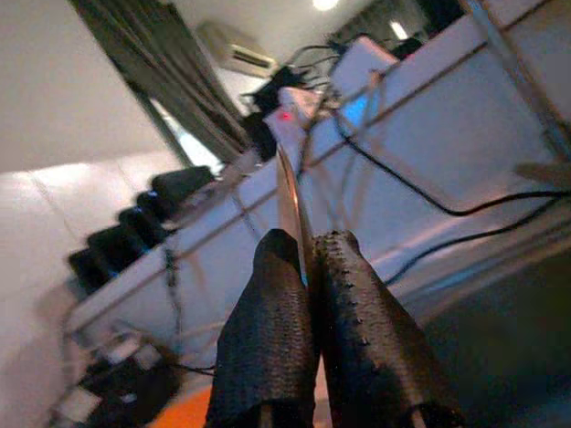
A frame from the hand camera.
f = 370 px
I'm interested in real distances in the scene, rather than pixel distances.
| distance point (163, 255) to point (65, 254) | 16.1 inches |
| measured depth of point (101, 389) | 24.5 inches |
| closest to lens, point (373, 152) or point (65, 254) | Point (373, 152) |
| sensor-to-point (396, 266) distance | 19.9 inches |
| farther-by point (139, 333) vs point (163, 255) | 3.6 inches |
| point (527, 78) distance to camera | 14.5 inches |
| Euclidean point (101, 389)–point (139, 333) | 4.4 inches |
